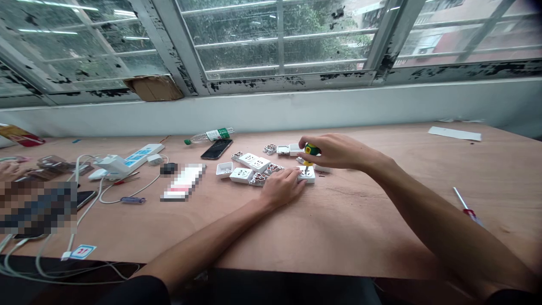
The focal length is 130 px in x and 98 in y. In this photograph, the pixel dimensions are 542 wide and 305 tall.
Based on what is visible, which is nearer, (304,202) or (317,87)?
(304,202)

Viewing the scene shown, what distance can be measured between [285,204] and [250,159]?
21.2cm

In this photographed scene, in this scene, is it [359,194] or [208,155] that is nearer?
[359,194]

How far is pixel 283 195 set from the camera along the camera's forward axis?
0.304 metres

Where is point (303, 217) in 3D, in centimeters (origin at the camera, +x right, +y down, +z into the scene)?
(7.1, 18.9, 29.5)

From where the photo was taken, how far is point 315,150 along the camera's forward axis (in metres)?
0.250

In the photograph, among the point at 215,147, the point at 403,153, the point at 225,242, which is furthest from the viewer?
the point at 215,147

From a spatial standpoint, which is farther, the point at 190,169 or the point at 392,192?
the point at 190,169

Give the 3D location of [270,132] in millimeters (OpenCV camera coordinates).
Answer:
(-4, -141, 713)

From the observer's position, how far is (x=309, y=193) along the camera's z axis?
343mm

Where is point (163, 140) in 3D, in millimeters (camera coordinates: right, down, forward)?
(-546, -84, 686)

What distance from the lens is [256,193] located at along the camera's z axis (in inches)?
14.39

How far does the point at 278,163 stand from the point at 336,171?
0.189 meters

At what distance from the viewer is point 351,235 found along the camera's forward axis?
0.841 feet

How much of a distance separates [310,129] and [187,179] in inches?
24.14

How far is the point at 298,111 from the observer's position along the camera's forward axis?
626 millimetres

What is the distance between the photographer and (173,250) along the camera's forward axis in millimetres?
220

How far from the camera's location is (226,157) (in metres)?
0.524

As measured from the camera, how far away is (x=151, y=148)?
595mm

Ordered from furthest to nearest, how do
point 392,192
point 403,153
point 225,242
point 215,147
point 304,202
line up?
point 215,147 > point 403,153 > point 304,202 > point 225,242 > point 392,192

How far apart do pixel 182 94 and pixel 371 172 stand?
0.828 meters

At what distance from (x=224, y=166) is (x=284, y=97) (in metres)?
0.452

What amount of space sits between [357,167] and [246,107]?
22.68 inches
